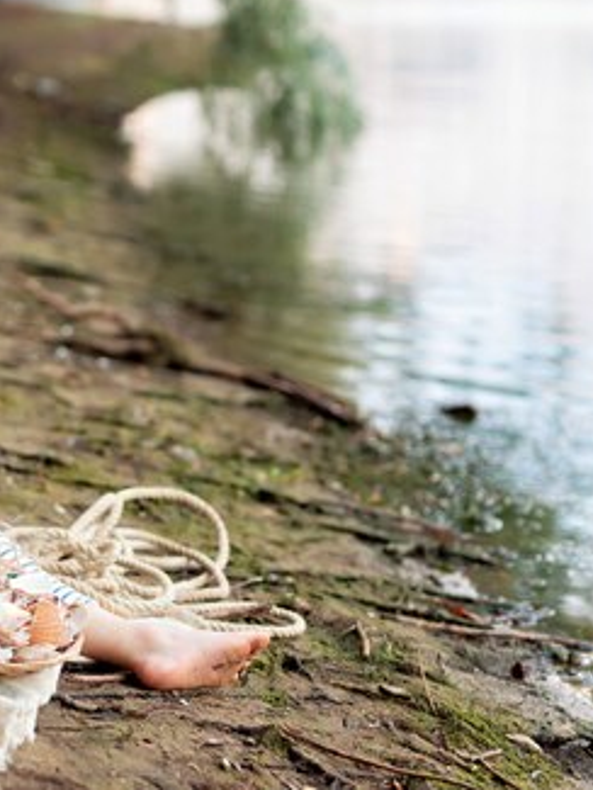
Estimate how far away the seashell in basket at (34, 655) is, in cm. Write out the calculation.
Edges: (8, 661), (65, 653)
Real size ≈ 9.5 cm
Apparent size = √((65 − 8)² + (661 − 653)²) = 58 px
Focal length ≈ 1950 px
Depth = focal length × real size ÷ apparent size = 1950 × 9.5 ÷ 58 = 319.4 cm
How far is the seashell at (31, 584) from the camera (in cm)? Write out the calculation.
Edges: (8, 583), (51, 583)
Real size ≈ 7.3 cm
Apparent size = 51 − 8 = 43 px
Depth = focal length × real size ÷ apparent size = 1950 × 7.3 ÷ 43 = 331.0 cm
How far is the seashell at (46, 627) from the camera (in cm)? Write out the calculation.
Edges: (50, 600), (50, 647)
Real size ≈ 8.0 cm
Apparent size = 647 − 600 = 47 px
Depth = focal length × real size ÷ apparent size = 1950 × 8.0 ÷ 47 = 331.9 cm
